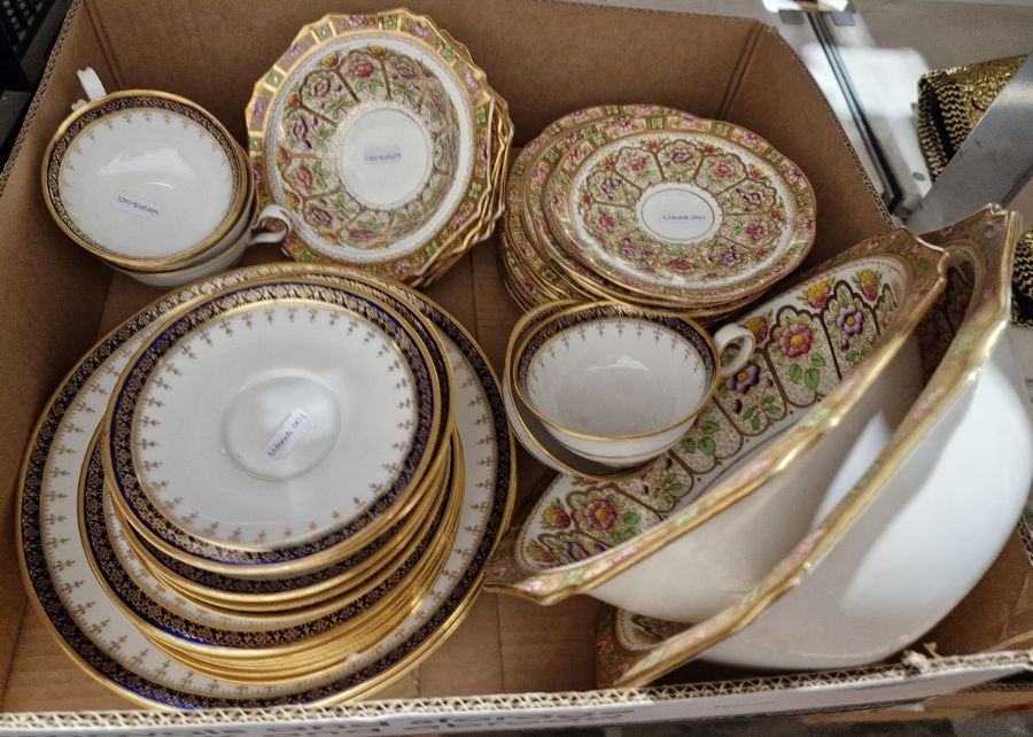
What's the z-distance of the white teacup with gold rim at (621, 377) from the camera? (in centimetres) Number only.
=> 52.1
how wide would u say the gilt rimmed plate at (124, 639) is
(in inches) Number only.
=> 8.8
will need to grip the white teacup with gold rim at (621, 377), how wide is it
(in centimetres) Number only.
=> 8.2
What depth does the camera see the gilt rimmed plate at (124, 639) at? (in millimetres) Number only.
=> 437
